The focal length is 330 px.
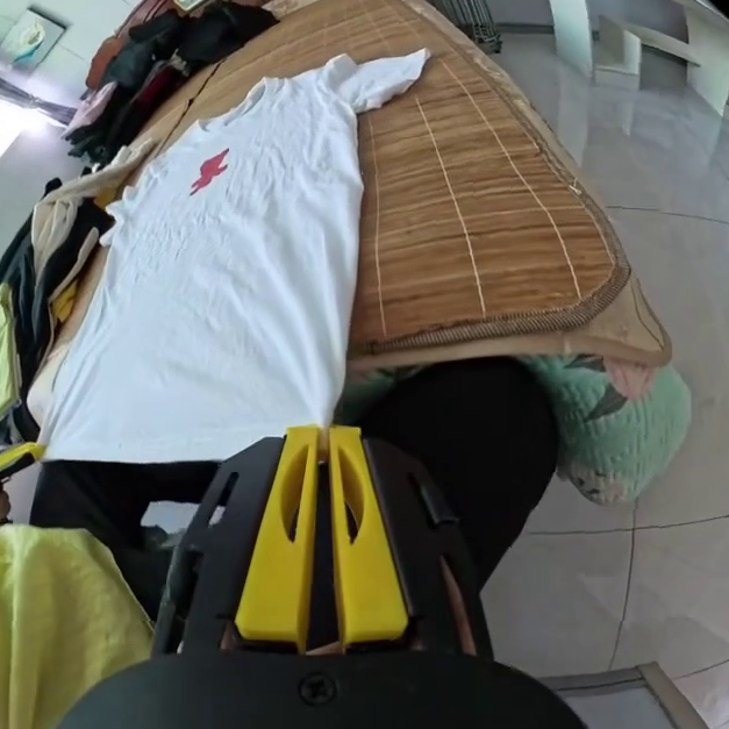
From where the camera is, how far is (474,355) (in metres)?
0.211

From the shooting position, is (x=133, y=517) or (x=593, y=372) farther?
(x=133, y=517)

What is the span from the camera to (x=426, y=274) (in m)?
0.231

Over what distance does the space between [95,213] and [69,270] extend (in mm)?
176

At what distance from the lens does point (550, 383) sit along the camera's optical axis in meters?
0.230

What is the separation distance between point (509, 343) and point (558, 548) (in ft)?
2.211

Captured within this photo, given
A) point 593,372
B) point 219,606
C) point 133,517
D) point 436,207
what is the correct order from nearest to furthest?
point 219,606 → point 593,372 → point 436,207 → point 133,517

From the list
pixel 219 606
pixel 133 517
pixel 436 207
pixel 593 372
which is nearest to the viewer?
pixel 219 606

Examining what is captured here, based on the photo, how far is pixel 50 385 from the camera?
441 millimetres

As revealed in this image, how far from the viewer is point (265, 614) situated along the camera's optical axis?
4.9 cm

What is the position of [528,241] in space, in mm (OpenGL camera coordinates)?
(116, 91, -216)

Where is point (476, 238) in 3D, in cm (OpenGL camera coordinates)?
(8.1, 9.3, -22.9)

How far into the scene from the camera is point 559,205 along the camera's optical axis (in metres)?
0.225

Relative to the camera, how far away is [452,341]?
0.215 m

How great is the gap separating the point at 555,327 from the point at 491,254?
0.066 meters

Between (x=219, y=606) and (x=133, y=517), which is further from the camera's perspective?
(x=133, y=517)

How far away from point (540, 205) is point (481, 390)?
15.9 cm

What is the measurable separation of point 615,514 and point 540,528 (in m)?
0.192

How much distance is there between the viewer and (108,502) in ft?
1.158

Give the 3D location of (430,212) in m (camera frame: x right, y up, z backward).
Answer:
(0.056, 0.128, -0.264)

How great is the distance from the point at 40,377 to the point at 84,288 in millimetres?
230

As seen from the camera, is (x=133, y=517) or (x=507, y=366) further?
(x=133, y=517)

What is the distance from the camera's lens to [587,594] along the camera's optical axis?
529mm
